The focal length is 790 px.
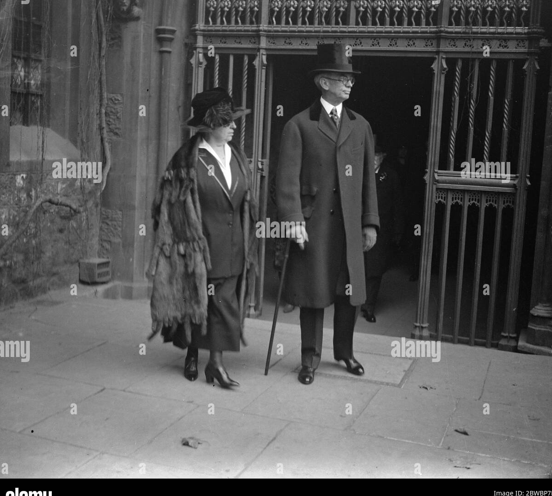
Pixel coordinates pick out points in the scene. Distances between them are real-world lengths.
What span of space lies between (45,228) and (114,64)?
172 cm

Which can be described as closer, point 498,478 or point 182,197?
point 498,478

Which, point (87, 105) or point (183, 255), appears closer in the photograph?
point (183, 255)

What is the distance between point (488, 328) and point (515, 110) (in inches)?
261

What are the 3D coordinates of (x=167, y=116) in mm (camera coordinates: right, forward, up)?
(-1046, 7556, 1264)

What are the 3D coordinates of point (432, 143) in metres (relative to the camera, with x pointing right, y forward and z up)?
(1.31, 6.61, 0.88)

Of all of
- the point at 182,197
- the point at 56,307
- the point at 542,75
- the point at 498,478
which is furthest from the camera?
the point at 542,75

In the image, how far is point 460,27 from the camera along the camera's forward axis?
21.3 feet

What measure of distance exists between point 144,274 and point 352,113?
3.21 m

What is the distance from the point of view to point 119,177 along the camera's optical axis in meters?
7.67

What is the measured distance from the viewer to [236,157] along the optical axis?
5.37 meters

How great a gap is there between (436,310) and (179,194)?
3.89 metres

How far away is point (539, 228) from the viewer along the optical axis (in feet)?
21.0

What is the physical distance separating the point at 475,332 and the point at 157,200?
3318mm

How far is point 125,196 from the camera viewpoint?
7.68 meters

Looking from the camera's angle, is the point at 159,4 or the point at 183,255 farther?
the point at 159,4

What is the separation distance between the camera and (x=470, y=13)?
662 cm

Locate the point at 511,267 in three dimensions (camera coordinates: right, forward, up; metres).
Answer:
(1.97, 6.55, -0.16)

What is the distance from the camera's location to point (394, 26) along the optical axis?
6.69 m

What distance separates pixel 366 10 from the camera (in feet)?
23.1

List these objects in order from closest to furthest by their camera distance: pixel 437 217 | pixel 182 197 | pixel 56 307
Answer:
pixel 182 197
pixel 56 307
pixel 437 217

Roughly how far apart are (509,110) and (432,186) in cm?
88

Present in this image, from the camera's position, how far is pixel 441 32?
651 cm
